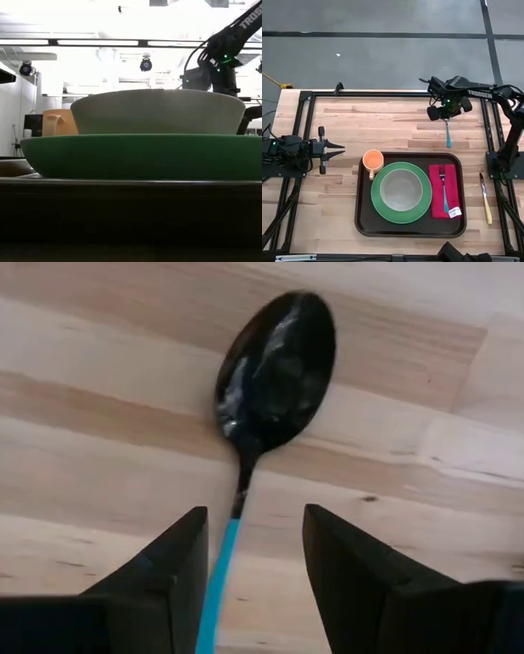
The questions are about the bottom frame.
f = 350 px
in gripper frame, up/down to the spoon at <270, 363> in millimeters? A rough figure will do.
Up 44 mm.

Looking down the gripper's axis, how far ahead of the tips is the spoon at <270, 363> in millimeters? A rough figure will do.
29 mm.

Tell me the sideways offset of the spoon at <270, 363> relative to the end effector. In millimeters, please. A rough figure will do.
Right 7 mm.

